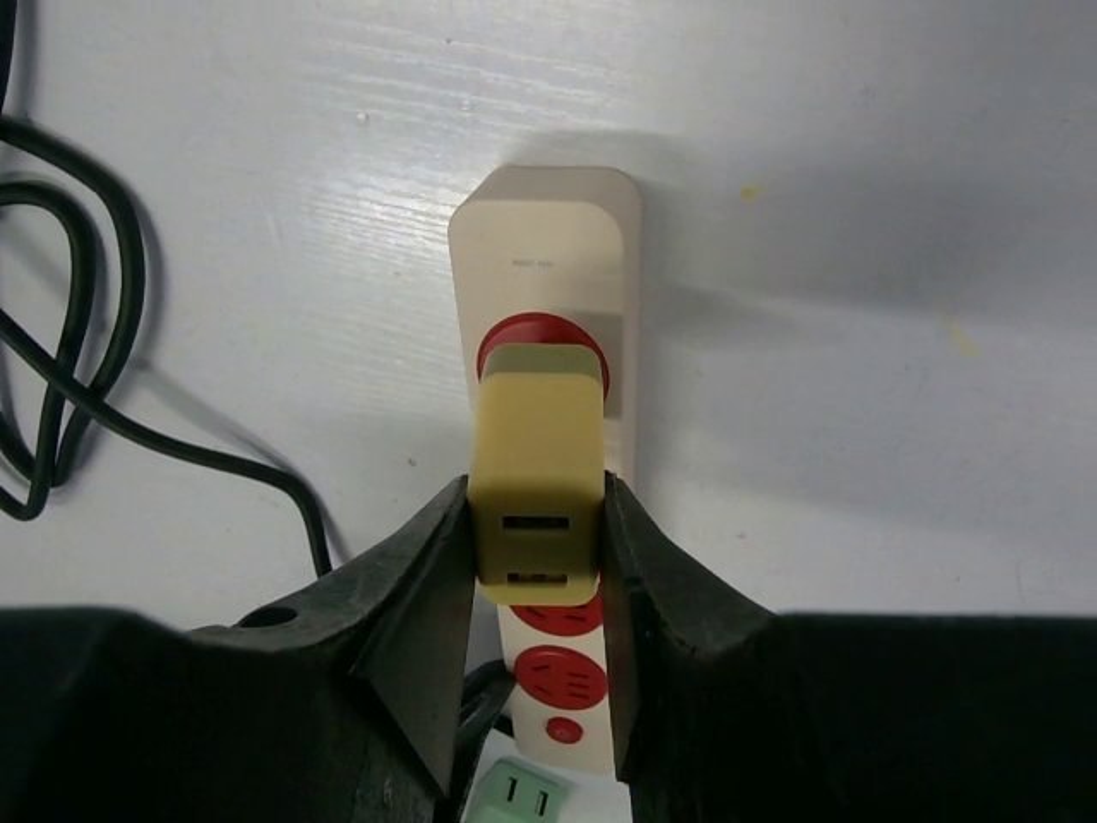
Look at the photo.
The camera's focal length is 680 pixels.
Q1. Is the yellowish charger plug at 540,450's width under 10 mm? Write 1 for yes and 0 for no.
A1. 0

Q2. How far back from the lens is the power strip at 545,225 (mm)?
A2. 163 mm, roughly.

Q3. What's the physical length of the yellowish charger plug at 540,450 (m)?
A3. Estimated 0.059 m.

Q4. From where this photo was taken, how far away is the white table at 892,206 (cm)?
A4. That's 17.0 cm.

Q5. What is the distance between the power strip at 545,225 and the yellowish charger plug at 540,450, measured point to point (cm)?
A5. ~5.9 cm

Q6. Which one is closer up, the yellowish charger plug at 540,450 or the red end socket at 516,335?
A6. The yellowish charger plug is in front.

